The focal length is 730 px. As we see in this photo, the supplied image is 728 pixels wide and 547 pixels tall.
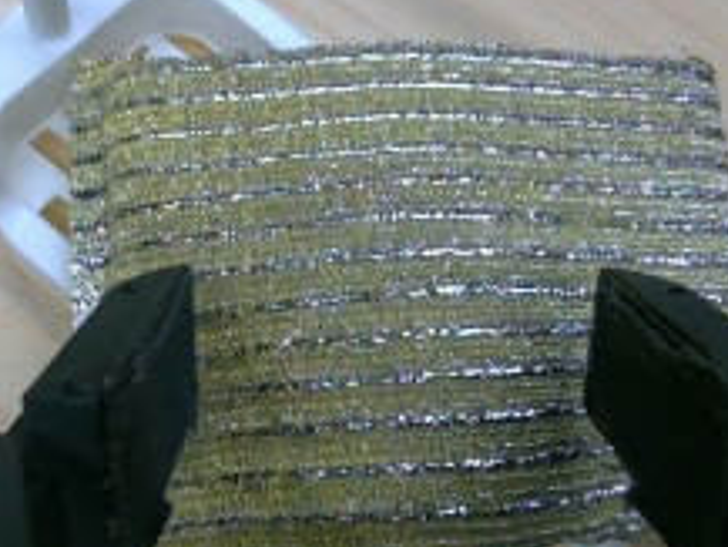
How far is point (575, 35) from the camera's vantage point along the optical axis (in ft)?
0.645

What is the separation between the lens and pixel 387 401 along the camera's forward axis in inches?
3.97

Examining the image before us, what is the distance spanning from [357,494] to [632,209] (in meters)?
0.063

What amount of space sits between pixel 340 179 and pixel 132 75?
37mm

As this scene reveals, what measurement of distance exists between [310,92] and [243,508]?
0.062 meters

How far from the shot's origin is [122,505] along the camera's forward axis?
0.069m

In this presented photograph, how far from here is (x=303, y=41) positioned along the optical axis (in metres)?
0.142

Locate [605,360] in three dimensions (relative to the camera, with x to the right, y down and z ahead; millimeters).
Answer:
(31, 11, 94)

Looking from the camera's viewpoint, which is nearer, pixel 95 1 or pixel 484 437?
pixel 484 437

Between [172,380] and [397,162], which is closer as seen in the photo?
[172,380]

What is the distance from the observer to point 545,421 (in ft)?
0.329

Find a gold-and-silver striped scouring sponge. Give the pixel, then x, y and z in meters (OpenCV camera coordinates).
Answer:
[394,260], at (0.004, -0.002, 0.104)

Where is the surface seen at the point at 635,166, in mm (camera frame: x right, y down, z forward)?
(45, -18, 124)

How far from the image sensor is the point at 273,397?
0.314 feet

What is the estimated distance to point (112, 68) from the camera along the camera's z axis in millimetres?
121

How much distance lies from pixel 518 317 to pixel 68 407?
6.3 centimetres

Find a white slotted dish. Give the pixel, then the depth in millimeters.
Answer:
[11,75], 122 millimeters

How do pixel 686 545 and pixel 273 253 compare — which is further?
pixel 273 253

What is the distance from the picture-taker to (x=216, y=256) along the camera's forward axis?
3.93 inches
